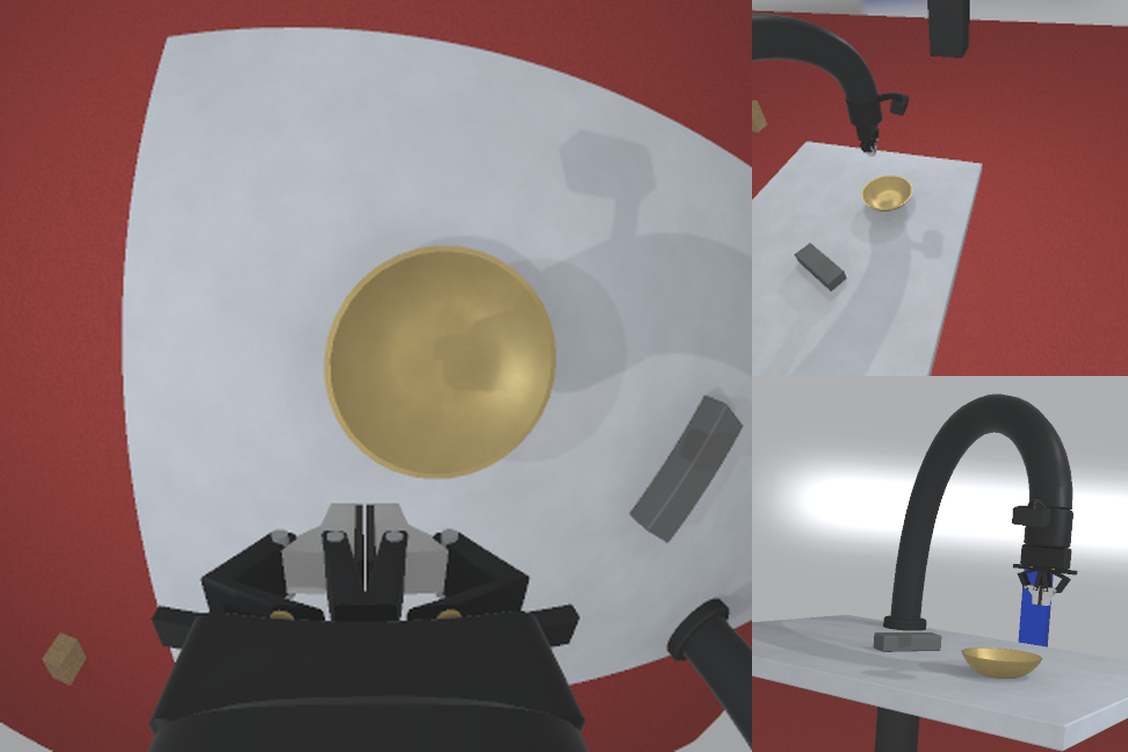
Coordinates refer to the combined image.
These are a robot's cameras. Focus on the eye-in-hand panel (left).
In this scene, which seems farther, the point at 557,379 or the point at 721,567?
the point at 721,567

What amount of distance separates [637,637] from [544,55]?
1501 mm

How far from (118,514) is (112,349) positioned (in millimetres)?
618

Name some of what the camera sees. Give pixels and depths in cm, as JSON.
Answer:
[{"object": "block", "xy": [688, 468], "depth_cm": 22.7}, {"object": "bowl", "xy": [439, 361], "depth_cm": 22.3}]

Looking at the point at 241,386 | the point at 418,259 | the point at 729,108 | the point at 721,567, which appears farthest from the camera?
the point at 729,108

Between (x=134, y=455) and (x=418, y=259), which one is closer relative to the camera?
(x=418, y=259)

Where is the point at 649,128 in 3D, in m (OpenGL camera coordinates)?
(0.188, 0.171, -0.198)

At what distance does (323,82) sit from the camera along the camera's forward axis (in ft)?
0.62

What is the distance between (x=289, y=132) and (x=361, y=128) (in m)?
0.04

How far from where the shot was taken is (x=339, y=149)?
198mm

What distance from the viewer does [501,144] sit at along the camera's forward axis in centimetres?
20.0

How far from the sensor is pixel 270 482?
0.784 ft

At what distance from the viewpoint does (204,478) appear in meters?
0.24

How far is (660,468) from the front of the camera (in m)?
0.25

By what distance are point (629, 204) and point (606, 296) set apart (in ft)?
0.21

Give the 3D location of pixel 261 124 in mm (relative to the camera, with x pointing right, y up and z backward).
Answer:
(-65, 142, -192)

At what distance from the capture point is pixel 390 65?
18.7 centimetres

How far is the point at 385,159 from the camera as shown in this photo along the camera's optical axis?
0.20 m
